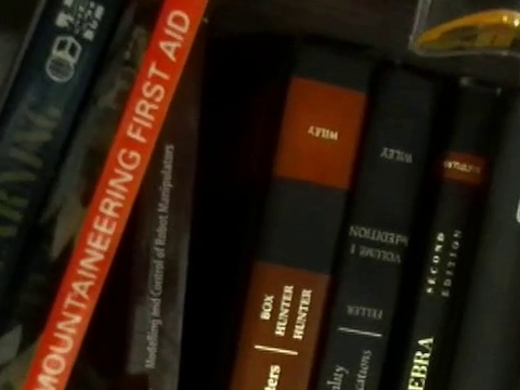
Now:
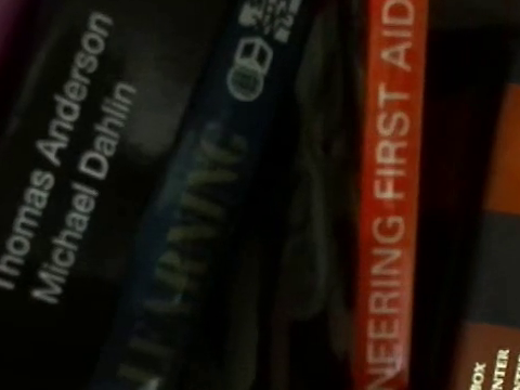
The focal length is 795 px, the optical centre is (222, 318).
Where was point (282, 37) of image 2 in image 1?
[88, 36]
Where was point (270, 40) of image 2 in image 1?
[79, 38]
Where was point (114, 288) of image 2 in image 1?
out of view
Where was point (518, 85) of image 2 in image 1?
[300, 78]
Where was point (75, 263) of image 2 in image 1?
out of view
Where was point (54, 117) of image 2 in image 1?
out of view
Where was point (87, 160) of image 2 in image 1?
out of view
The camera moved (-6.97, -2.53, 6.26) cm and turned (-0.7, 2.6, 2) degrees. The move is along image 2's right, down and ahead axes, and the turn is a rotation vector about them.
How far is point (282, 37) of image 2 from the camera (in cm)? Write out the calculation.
Same point in image 1: (88, 36)
Lens distortion: small
Corrected for the turn = (88, 36) rotated by (0.7, -2.6, -2) degrees = (40, 28)
Shift in x = 40 - 282 = -242 px
Pixels from centre = 40 - 222 = -182 px
Depth = (focal length × move right - pixels from centre × move ahead) / shift = (795 × (-6.97) - (-182) × 6.26) / (-242) = (-5541.15 - (-1139.32)) / (-242) = -4401.83 / (-242) = 18.2 cm
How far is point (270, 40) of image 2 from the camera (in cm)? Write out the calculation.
Same point in image 1: (79, 38)
Lens distortion: small
Corrected for the turn = (79, 38) rotated by (0.7, -2.6, -2) degrees = (31, 30)
Shift in x = 31 - 270 = -239 px
Pixels from centre = 31 - 222 = -191 px
Depth = (focal length × move right - pixels from centre × move ahead) / shift = (795 × (-6.97) - (-191) × 6.26) / (-239) = (-5541.15 - (-1195.66)) / (-239) = -4345.49 / (-239) = 18.2 cm
